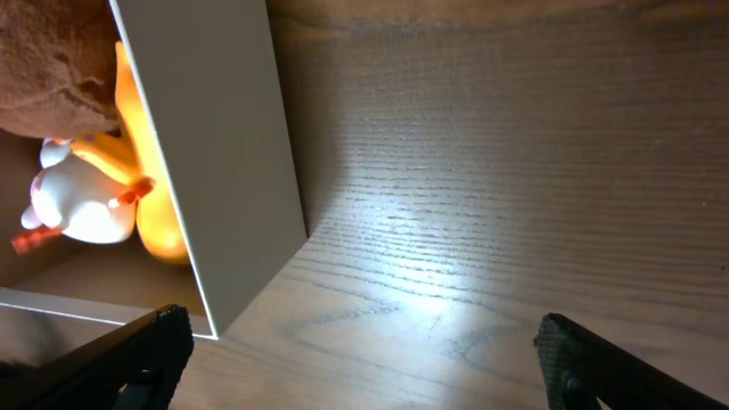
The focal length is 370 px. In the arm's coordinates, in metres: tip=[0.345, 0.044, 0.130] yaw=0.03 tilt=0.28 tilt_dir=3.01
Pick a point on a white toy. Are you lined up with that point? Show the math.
White toy: at (74, 191)
Spot straight below the gripper: (426, 177)
Gap right in the picture ≈ -0.177 m
Gap up in the picture ≈ -0.001 m
Picture right, in the arm's axes = (cos(yaw), sin(yaw)) = (cos(0.03), sin(0.03)) = (1.000, 0.030)
Picture up, in the arm's axes = (-sin(yaw), cos(yaw)) = (-0.030, 1.000)
Move = gap right × picture right + gap up × picture up = -0.177 × (1.000, 0.030) + (-0.001) × (-0.030, 1.000) = (-0.177, -0.006) m
Target = tip + move = (0.345, 0.044) + (-0.177, -0.006) = (0.168, 0.038) m
Length of the move = √((-0.177)² + (-0.006)²) = 0.177 m
Lined up (within 0.02 m)? 0.177 ≥ 0.02, so no
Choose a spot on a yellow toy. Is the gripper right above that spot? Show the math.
Yellow toy: at (107, 152)
Spot straight below the gripper: (426, 177)
Gap right in the picture ≈ -0.164 m
Gap up in the picture ≈ 0.019 m
Picture right, in the arm's axes = (cos(yaw), sin(yaw)) = (cos(0.03), sin(0.03)) = (1.000, 0.030)
Picture up, in the arm's axes = (-sin(yaw), cos(yaw)) = (-0.030, 1.000)
Move = gap right × picture right + gap up × picture up = -0.164 × (1.000, 0.030) + 0.019 × (-0.030, 1.000) = (-0.165, 0.014) m
Target = tip + move = (0.345, 0.044) + (-0.165, 0.014) = (0.180, 0.058) m
Length of the move = √((-0.165)² + 0.014²) = 0.166 m
Lined up (within 0.02 m)? 0.166 ≥ 0.02, so no
